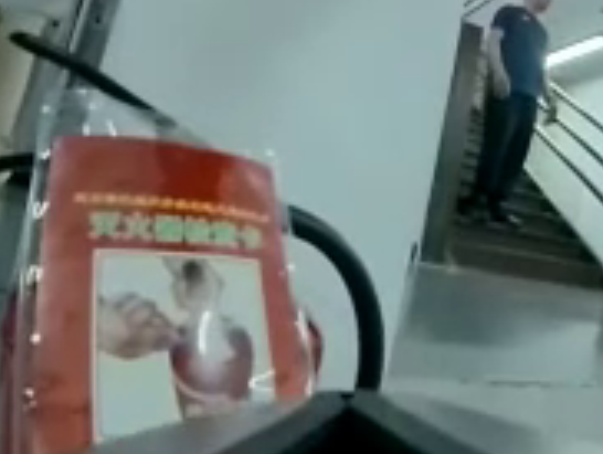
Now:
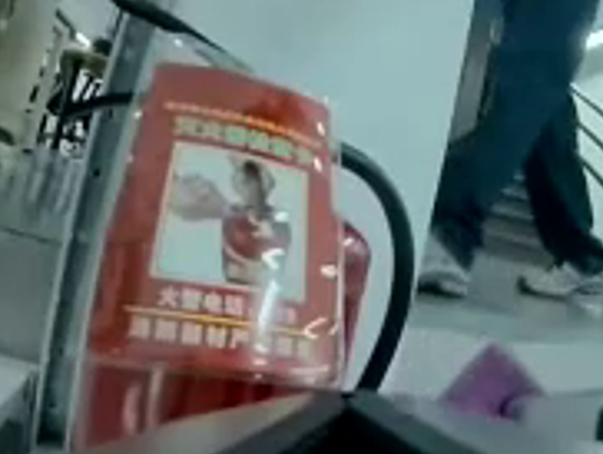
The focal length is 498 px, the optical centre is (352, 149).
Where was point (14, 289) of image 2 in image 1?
out of view
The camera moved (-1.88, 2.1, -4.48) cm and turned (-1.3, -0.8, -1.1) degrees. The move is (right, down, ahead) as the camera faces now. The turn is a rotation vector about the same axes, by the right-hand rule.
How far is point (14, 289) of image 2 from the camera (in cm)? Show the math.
Same point in image 1: out of view, so can't triangulate
Estimated depth ≈ 41.7 cm
